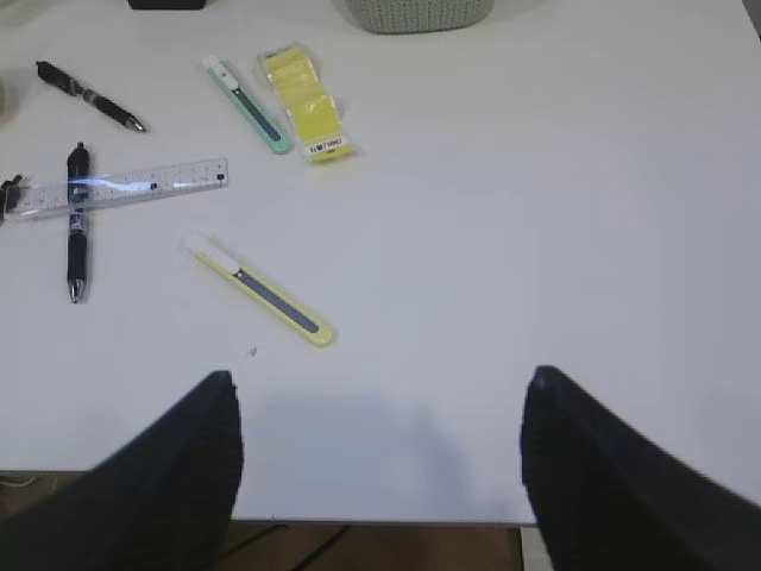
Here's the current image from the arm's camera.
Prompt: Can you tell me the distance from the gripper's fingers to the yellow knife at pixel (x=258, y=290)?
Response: approx. 279 mm

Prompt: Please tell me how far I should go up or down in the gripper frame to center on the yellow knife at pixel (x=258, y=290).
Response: down: 104 mm

